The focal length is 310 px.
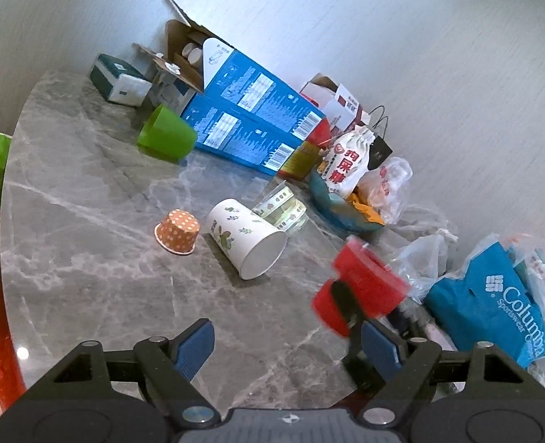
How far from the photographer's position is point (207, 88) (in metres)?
0.500

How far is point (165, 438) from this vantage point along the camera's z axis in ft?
0.152

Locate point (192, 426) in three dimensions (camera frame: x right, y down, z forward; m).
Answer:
(-0.017, 0.042, 0.052)

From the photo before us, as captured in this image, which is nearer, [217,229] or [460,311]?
[217,229]

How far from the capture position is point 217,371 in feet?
0.728

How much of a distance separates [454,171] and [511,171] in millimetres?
225

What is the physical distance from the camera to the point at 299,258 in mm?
486

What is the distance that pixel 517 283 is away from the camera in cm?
59.3

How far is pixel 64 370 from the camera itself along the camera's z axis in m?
0.068

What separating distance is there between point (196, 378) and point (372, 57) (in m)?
1.142

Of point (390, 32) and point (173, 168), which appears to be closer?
point (173, 168)

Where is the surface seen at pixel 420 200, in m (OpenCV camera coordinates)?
(0.444, -0.073, 0.852)

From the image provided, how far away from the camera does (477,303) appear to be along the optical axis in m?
0.622

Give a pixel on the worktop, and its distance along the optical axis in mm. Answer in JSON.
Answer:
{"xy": [83, 226], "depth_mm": 250}

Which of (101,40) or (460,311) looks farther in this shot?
(460,311)

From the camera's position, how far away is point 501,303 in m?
0.582

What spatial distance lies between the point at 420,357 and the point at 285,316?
10.61 inches

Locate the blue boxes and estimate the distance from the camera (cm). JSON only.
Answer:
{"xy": [247, 127], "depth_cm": 61.5}

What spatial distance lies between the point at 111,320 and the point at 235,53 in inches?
18.08
